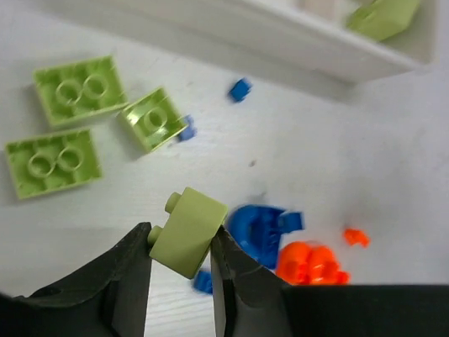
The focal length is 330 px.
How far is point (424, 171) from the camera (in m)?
0.356
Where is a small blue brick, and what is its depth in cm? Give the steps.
Position in the image: (240, 90)
Edges: (233, 99), (247, 81)
Apparent span = sqrt((247 - 233)**2 + (99 - 81)**2) = 23 px
True span ~ 1.8 cm
Distance from the camera = focal length * true span / apparent span = 330 * 1.8 / 23 = 25.8 cm
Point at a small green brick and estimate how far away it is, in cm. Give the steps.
Position in the image: (58, 161)
Edges: (47, 135), (59, 190)
Apparent span = sqrt((59 - 47)**2 + (190 - 135)**2) = 56 px
True span ~ 3.2 cm
Distance from the camera = focal length * true span / apparent span = 330 * 3.2 / 56 = 18.9 cm
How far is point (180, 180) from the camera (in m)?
0.241
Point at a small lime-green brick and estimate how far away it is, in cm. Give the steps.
Position in the image: (153, 121)
Edges: (132, 134), (173, 106)
Apparent span = sqrt((173 - 132)**2 + (134 - 106)**2) = 50 px
True span ~ 3.3 cm
Distance from the camera = focal length * true span / apparent span = 330 * 3.3 / 50 = 21.8 cm
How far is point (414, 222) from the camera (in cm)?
35.0
